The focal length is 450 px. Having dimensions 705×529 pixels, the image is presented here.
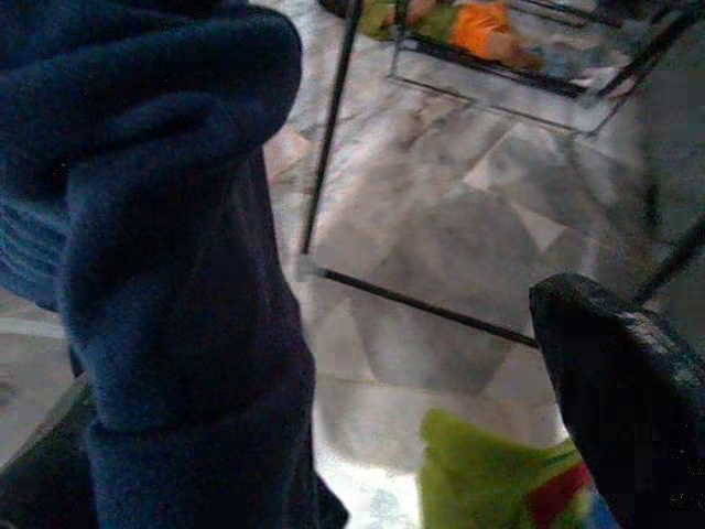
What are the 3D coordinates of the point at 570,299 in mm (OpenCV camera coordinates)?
(41, 8, 82)

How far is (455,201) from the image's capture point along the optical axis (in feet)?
3.12

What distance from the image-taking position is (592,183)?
102.0 centimetres

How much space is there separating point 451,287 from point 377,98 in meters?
0.51

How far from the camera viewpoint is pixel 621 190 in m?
1.02

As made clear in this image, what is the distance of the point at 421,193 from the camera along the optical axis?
0.95m

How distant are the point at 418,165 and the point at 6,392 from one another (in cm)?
84.4

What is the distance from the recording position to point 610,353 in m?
0.07

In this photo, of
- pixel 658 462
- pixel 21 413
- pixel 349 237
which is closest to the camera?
pixel 658 462

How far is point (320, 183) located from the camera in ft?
2.35

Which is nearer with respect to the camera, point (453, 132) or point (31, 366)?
point (31, 366)

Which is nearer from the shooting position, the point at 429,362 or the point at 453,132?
the point at 429,362

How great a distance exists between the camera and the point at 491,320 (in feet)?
2.73

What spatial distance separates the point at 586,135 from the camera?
1.09m

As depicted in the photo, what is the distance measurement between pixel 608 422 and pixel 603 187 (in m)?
1.10

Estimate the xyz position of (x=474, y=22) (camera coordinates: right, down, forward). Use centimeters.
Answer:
(30.0, -58.7, 109.2)

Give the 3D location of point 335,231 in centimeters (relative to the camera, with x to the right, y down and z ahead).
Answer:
(-3.6, -5.4, 88.4)

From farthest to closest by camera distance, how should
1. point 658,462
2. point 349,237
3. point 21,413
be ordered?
point 349,237, point 21,413, point 658,462

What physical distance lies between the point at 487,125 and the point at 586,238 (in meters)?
0.36

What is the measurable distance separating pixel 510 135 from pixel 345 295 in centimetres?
59.4

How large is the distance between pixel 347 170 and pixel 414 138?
18.9cm

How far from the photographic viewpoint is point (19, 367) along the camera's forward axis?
0.68 metres
